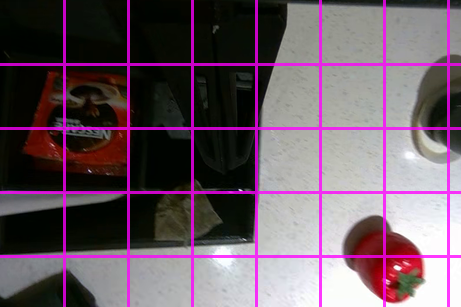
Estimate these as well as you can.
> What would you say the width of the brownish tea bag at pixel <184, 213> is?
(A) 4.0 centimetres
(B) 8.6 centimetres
(A) 4.0 centimetres
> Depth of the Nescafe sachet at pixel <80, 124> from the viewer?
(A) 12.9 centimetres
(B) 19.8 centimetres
(B) 19.8 centimetres
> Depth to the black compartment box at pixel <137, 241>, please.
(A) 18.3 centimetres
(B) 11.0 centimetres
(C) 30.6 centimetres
(A) 18.3 centimetres
